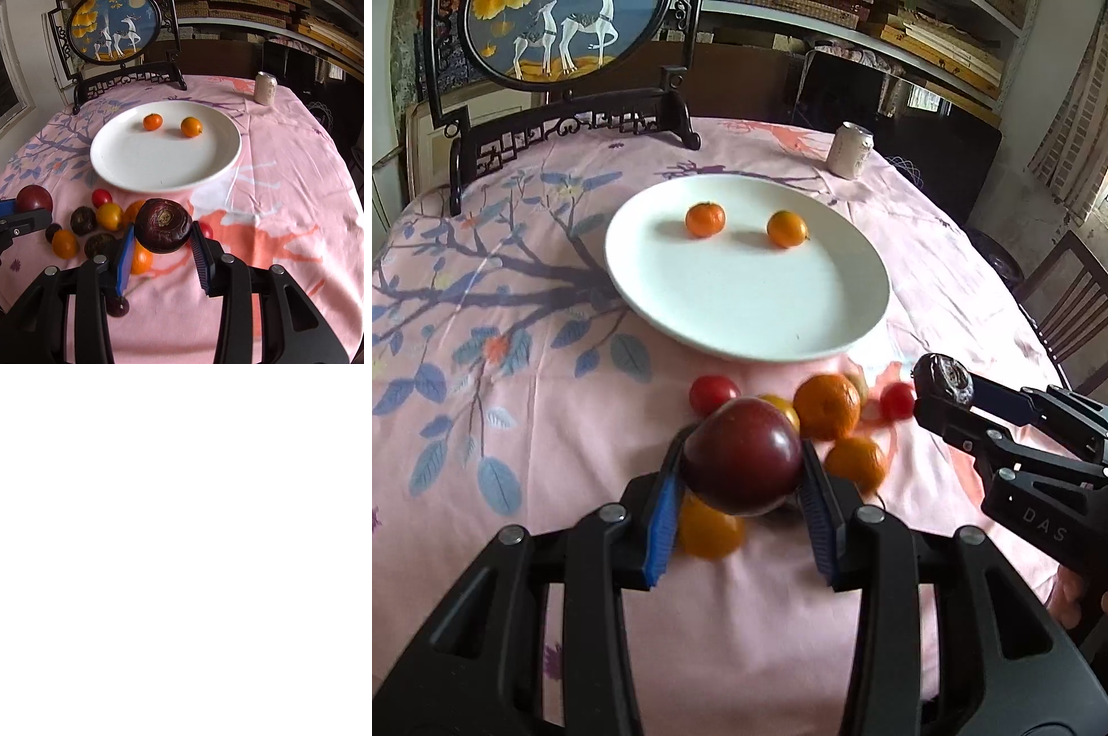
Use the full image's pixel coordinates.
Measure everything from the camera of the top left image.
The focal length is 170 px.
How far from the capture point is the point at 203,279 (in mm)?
76

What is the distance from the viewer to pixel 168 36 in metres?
0.928

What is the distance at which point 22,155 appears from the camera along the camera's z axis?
33.5 cm

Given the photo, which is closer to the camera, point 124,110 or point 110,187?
point 110,187

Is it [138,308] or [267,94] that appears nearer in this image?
[138,308]

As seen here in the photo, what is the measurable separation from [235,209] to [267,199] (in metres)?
0.051

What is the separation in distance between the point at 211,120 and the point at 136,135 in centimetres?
15.1

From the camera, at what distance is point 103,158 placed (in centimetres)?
26.5

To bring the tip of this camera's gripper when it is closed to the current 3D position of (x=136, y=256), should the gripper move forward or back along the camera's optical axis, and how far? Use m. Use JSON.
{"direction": "forward", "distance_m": 0.021}

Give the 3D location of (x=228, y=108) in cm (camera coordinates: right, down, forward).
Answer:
(12.0, -18.1, 39.2)

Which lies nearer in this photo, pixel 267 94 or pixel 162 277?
pixel 162 277

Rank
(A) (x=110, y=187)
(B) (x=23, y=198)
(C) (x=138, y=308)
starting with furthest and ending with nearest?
(A) (x=110, y=187)
(C) (x=138, y=308)
(B) (x=23, y=198)

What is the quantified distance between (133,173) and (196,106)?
20.4 cm

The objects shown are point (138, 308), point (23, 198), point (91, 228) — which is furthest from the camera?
point (91, 228)

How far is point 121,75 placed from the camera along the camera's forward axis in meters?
0.478

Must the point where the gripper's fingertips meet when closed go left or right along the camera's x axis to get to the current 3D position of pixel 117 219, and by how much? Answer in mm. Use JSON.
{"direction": "left", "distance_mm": 62}

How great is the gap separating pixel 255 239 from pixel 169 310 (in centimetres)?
12.4

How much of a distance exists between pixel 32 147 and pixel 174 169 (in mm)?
446

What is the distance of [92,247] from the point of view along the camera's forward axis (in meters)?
0.164

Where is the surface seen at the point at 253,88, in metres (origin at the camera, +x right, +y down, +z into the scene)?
(0.262, -0.329, 0.514)

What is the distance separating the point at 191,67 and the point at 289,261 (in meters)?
1.234

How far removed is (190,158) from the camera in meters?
0.274

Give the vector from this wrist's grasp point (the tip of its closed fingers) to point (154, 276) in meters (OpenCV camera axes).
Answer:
(-0.016, 0.066, 0.037)

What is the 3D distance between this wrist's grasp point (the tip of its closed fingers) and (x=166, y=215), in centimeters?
1.9

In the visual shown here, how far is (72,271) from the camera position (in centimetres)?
6.5

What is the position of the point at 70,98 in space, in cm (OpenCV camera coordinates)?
(-100.2, -77.5, 119.9)

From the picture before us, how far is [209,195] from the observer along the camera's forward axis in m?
0.231
